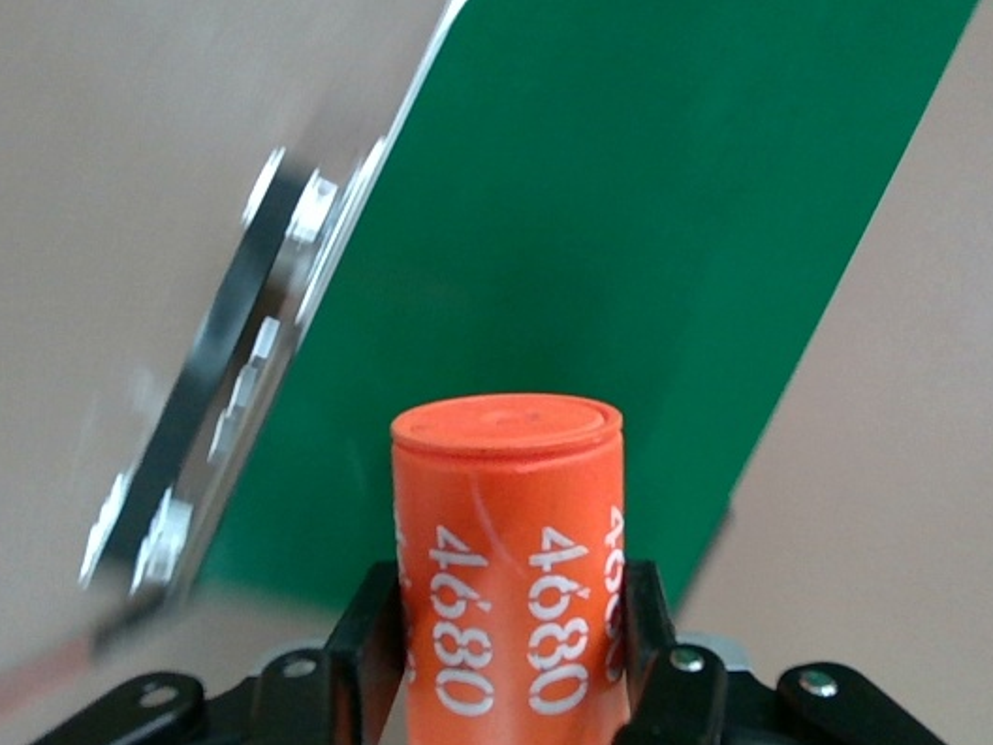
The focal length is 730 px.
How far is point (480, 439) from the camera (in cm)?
13.1
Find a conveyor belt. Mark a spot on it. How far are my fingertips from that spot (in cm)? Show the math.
Where the fingertips would meet: at (515, 599), depth ≈ 16.4 cm
Conveyor belt: at (706, 185), depth ≈ 22.2 cm
Ahead = object depth - fingertip depth = 22.2 - 16.4 = 5.8 cm
Right of the fingertips ≈ 5.5 cm
Down from the fingertips ≈ -10.5 cm
Straight-line distance = sqrt(ahead^2 + right^2 + down^2) = sqrt(5.8^2 + 5.5^2 + (-10.5)^2) = 13.2 cm
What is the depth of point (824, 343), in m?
0.334
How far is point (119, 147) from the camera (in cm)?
23.5
